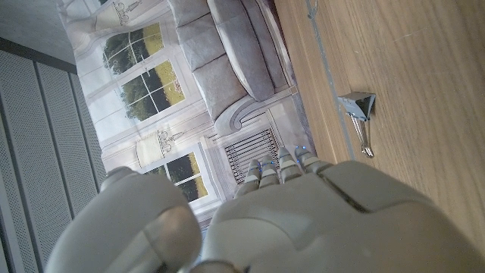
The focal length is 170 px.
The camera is 0.148 meters above the tabletop.
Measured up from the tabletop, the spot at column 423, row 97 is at 0.000 meters.
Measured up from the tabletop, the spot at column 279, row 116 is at 0.093 meters.
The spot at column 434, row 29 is 0.000 meters above the tabletop.
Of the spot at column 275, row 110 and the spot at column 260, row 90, the spot at column 260, row 90 is higher.
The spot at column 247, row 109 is 0.203 meters above the tabletop.
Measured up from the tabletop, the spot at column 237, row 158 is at 0.289 meters.
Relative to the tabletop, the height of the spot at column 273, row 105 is 0.102 meters.
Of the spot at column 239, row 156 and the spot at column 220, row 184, the spot at column 220, row 184 is higher.
